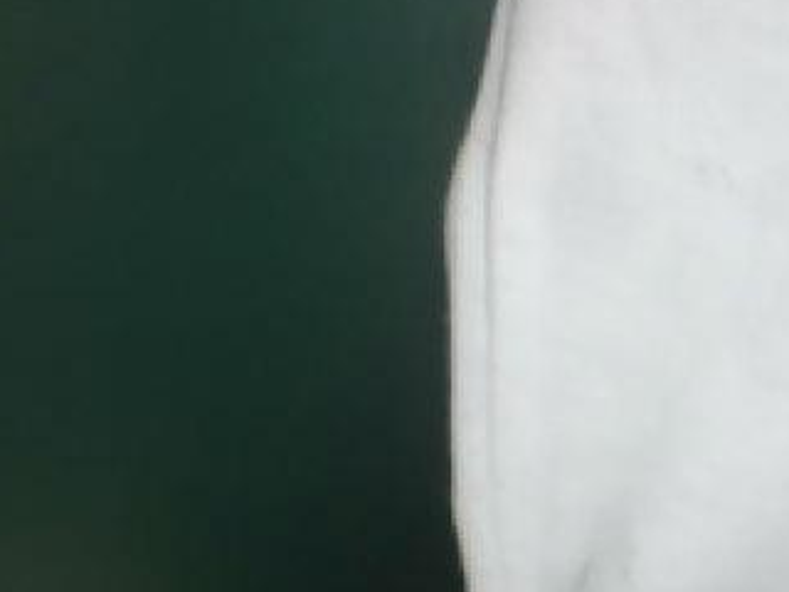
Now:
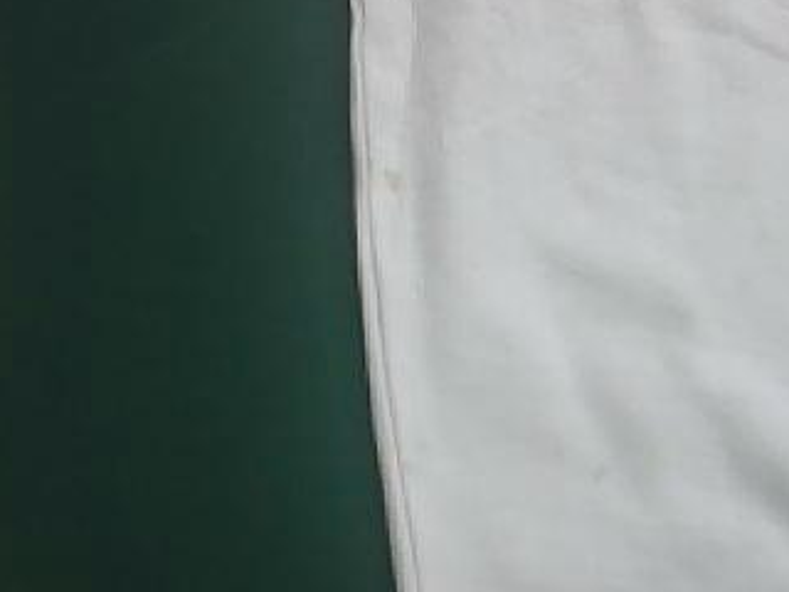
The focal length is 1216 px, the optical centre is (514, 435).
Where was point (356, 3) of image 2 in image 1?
[484, 131]
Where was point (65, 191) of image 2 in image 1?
out of view
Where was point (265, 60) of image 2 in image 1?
[300, 237]
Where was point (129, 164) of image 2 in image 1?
[25, 438]
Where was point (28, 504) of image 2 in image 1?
out of view
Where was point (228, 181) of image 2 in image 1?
[211, 483]
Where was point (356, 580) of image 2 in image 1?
out of view
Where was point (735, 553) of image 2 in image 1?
out of view
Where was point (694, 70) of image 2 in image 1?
out of view
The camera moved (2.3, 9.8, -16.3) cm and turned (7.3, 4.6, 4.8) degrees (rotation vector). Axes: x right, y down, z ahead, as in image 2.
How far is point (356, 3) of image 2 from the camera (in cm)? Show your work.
In image 1: (484, 131)
Lens distortion: small
With the camera's turn undone = (484, 131) rotated by (-7.3, -4.6, -4.8) degrees = (369, 298)
Parallax in y = 298 - 3 = 295 px
Pixels from centre = 298 - 435 = -137 px
Depth = (focal length × move down - pixels from centre × move ahead) / parallax = (1216 × 9.8 - (-137) × (-16.3)) / 295 = (11916.8 - 2233.1) / 295 = 9683.7 / 295 = 32.8 cm
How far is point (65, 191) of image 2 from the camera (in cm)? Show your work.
In image 1: out of view, so can't triangulate
Depth ≈ 31.9 cm
